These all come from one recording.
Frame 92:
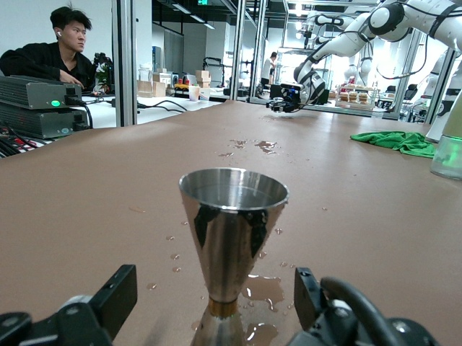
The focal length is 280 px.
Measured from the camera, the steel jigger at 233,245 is 106 mm away.
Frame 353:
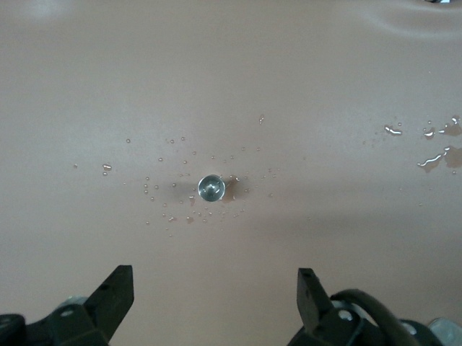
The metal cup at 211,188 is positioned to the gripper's left.
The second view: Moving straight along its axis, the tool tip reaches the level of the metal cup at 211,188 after 430 mm.
